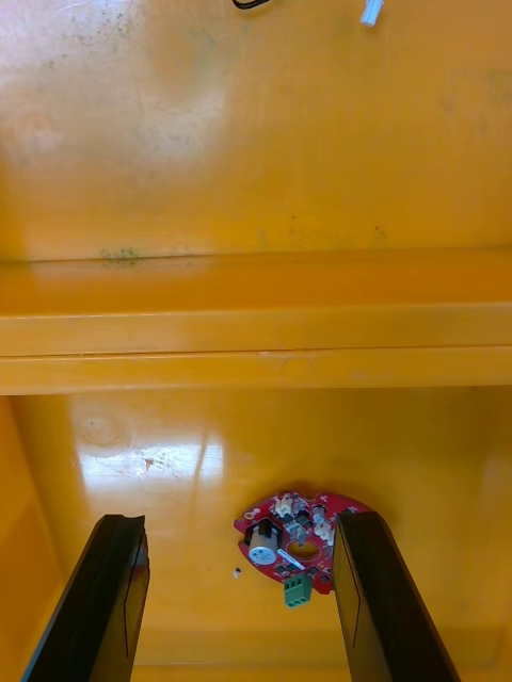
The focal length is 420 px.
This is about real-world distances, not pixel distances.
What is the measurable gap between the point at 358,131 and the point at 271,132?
0.036 m

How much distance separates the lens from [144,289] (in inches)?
6.29

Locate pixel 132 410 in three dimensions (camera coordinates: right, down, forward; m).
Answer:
(-0.061, 0.043, 0.227)

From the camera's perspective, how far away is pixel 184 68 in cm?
16.6

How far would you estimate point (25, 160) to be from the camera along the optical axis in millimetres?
181

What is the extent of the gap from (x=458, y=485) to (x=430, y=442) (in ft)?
0.120

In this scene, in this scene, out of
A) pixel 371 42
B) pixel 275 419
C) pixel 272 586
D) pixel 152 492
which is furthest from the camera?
pixel 272 586

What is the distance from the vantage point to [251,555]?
0.768ft

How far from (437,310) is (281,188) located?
87mm

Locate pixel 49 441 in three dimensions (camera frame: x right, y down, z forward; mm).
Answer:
(-112, 63, 238)

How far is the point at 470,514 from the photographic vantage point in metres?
0.248

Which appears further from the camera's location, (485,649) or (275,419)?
(485,649)

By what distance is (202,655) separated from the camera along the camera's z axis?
12.10 inches

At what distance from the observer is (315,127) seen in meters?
0.173

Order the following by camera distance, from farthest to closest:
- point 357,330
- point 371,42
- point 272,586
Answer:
point 272,586, point 371,42, point 357,330

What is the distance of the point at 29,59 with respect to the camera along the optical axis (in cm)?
16.6

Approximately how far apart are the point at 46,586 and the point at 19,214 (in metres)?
0.229

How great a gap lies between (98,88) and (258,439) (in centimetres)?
18.4

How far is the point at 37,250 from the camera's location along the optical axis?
196mm

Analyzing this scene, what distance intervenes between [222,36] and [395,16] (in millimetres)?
67

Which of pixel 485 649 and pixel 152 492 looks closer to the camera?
pixel 152 492

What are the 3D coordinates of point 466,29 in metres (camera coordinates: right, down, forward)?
(0.085, -0.116, 0.159)

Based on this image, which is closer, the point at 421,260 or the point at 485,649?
the point at 421,260
